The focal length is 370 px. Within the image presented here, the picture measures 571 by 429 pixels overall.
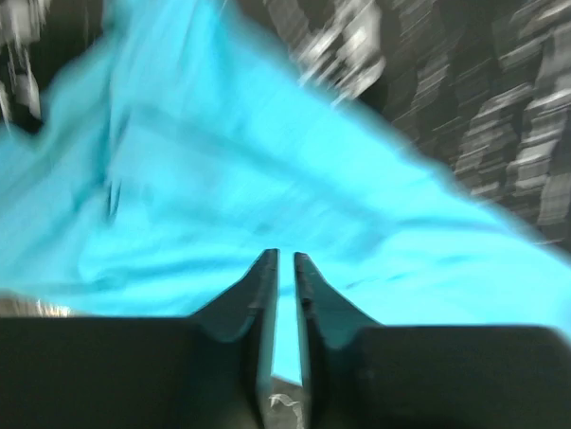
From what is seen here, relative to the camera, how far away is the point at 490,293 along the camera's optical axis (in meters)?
0.328

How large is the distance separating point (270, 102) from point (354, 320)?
0.565ft

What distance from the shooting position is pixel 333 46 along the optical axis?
233 millimetres

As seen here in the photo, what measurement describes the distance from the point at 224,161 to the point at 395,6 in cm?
15.3

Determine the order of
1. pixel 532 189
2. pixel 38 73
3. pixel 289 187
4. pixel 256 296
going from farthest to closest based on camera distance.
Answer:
1. pixel 532 189
2. pixel 289 187
3. pixel 38 73
4. pixel 256 296

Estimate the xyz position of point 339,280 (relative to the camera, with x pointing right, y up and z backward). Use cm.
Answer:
(3.9, -4.8, -26.8)

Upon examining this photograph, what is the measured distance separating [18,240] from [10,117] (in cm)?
6.3

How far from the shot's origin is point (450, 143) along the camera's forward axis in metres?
0.279

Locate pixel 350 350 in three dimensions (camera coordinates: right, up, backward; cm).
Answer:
(0.7, -1.5, -4.1)

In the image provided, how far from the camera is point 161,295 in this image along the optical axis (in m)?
0.226

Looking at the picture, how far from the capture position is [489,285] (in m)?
0.326

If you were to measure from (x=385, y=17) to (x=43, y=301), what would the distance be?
273 mm

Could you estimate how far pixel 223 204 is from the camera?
0.228 m

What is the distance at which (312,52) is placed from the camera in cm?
22.9

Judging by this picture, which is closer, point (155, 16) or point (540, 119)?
point (155, 16)

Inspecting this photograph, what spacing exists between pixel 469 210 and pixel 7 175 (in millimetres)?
314

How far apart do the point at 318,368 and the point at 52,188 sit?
0.193m

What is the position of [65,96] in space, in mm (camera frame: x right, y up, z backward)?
(-114, 62, -192)

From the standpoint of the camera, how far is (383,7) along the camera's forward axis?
238 millimetres

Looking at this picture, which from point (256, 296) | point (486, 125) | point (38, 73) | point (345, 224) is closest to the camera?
point (256, 296)

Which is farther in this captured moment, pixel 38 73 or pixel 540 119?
pixel 540 119

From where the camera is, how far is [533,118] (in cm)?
30.3

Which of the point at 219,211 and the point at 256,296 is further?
the point at 219,211
